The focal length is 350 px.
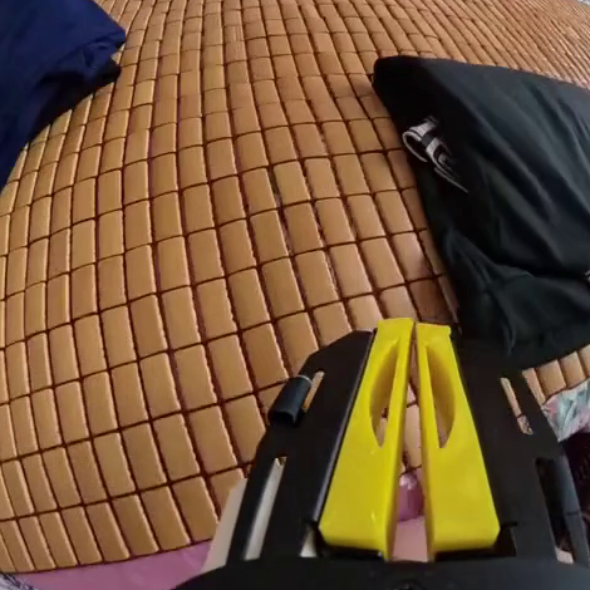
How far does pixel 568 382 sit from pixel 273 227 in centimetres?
31.9

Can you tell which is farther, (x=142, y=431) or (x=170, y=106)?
(x=170, y=106)

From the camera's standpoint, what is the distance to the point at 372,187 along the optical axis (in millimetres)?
328

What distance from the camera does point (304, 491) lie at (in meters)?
0.068

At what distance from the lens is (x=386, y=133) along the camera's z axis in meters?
0.356

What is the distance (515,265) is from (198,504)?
1.107 feet

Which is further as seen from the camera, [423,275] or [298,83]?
[298,83]

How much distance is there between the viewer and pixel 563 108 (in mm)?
359

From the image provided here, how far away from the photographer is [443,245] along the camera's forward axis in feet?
0.981

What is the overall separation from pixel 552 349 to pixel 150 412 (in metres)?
0.353

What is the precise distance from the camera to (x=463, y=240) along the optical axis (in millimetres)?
297

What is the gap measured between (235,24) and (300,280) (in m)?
0.418

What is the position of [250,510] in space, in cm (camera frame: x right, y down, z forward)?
(-1.2, 4.4, 6.8)

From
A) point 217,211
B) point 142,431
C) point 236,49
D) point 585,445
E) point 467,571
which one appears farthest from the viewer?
point 585,445

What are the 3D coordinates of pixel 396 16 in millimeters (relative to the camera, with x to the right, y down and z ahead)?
(123, -458, 467)

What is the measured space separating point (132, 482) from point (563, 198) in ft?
1.585

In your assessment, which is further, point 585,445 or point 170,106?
point 585,445

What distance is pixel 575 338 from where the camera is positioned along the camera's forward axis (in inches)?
10.53

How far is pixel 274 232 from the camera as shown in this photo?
0.310m

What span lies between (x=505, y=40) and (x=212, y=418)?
732mm

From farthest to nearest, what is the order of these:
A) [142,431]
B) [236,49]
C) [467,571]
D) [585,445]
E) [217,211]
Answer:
[585,445] > [236,49] > [217,211] > [142,431] > [467,571]

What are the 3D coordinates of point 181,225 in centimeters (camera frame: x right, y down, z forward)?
(-10.3, -6.1, 31.7)

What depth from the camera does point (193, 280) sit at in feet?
0.971
